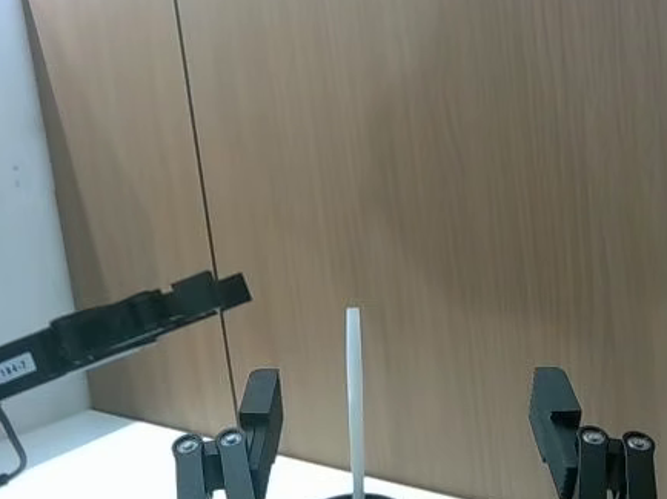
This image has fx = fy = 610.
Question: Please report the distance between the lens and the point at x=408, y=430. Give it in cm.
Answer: Depth: 56.7 cm.

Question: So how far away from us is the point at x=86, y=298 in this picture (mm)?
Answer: The camera is 909 mm from the point at x=86, y=298.

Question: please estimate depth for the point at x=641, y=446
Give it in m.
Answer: About 0.146 m.

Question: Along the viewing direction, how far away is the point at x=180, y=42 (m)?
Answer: Close to 0.688 m.

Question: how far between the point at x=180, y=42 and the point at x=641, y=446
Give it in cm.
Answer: They're about 65.9 cm apart.

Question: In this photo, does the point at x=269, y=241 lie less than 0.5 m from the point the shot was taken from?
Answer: No

